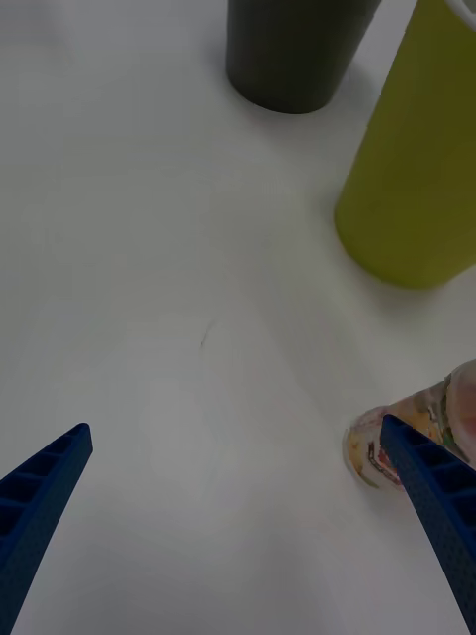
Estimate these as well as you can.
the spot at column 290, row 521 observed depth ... 29 centimeters.
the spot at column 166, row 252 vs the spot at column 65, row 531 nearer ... The spot at column 65, row 531.
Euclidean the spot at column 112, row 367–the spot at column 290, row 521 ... 18 centimeters.
